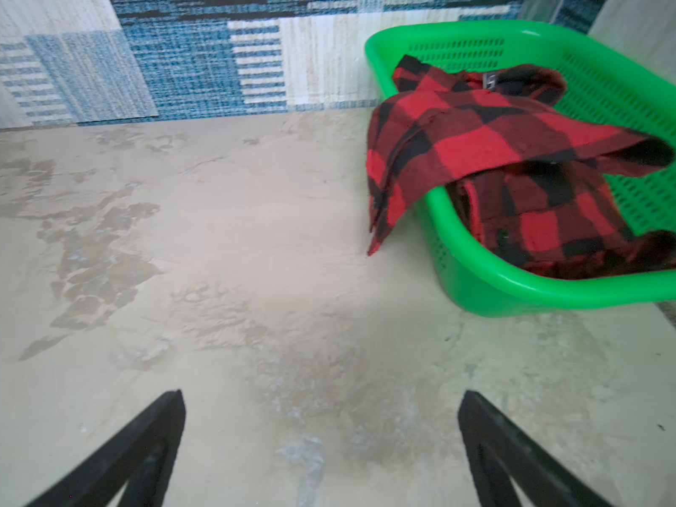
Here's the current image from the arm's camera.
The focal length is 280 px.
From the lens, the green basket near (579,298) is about 15.4 centimetres away.
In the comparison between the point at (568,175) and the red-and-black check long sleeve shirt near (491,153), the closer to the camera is the red-and-black check long sleeve shirt near (491,153).
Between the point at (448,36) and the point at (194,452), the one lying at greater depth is the point at (448,36).
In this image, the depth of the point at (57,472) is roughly 17.7 centimetres.
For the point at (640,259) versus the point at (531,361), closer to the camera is the point at (640,259).
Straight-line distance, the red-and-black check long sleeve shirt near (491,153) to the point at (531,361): 15.5 centimetres.
